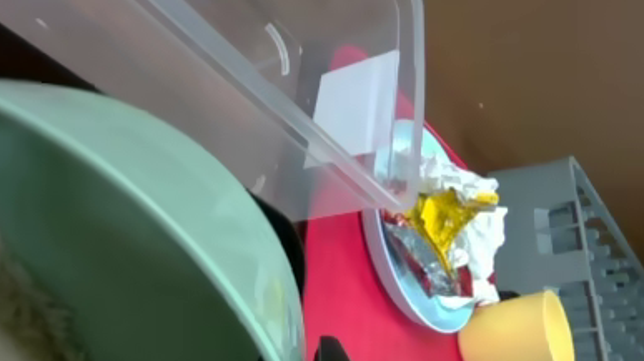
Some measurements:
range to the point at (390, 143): 0.31 metres
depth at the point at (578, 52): 0.65 metres
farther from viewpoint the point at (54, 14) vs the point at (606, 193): The point at (606, 193)
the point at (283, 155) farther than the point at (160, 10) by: 0.06 metres
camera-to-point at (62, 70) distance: 0.20 metres
